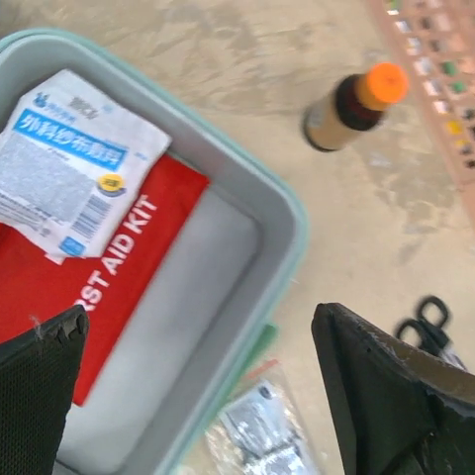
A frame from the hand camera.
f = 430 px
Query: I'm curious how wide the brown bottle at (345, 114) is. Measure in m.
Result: Close to 0.040 meters.
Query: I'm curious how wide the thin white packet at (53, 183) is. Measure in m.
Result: Close to 0.093 meters.
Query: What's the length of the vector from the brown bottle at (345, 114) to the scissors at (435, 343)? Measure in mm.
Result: I'd say 228 millimeters.
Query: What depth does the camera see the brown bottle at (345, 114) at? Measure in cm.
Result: Roughly 31.5 centimeters from the viewpoint.
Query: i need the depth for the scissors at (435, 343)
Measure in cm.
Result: 39.0 centimeters.
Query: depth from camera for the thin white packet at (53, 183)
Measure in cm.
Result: 28.2 centimeters from the camera.
